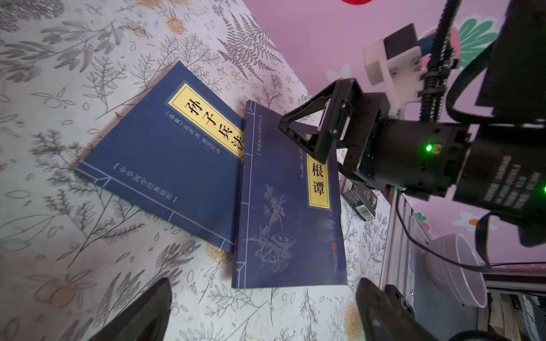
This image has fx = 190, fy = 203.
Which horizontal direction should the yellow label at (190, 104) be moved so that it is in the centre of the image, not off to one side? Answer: right
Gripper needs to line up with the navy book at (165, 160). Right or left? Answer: left
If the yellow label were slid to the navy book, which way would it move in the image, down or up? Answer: down
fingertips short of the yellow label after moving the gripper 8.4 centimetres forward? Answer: yes
